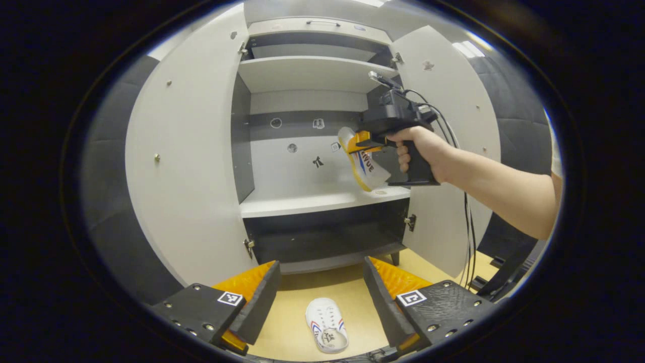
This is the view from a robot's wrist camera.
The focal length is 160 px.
- need distance the spot at pixel (292,261) to the spot at pixel (309,154)
Use centimetres. A rough figure will do.
- Around 43 cm.
- How far from the spot at pixel (293,127) is the spot at pixel (397,188) in centimetres? A rough figure will do.
- Around 45 cm.
- Say the depth of the spot at pixel (292,261). Use centimetres. A rough figure will do.
- Around 42 cm.
